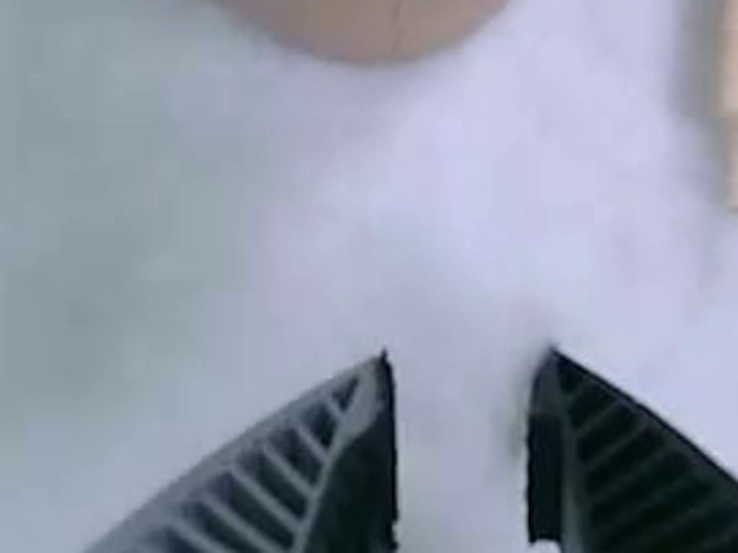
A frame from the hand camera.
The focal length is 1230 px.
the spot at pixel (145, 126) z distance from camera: 18.6 centimeters
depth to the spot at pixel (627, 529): 10.7 centimeters
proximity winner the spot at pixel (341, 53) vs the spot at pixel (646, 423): The spot at pixel (646, 423)
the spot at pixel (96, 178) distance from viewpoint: 18.8 centimeters
